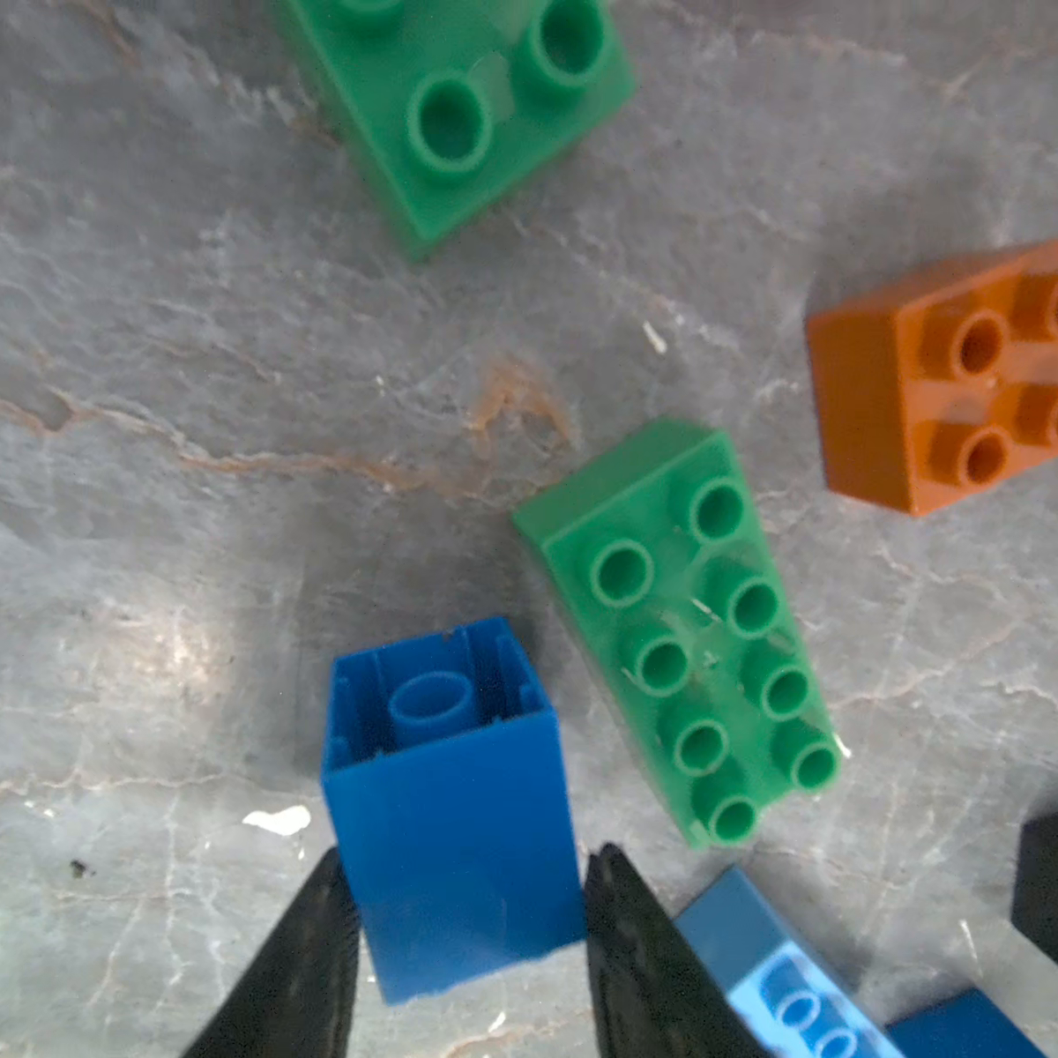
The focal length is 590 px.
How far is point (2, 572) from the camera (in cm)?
9.0
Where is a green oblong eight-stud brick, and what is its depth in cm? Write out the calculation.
Position in the image: (683, 630)
Endpoints: (606, 682), (783, 586)
Apparent size = √((783 - 606)² + (682 - 586)²) = 201 px
Real size ≈ 3.0 cm
Depth = focal length × real size / apparent size = 590 × 3.0 / 201 = 8.8 cm
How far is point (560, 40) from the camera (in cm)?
6.8
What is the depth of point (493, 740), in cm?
7.9
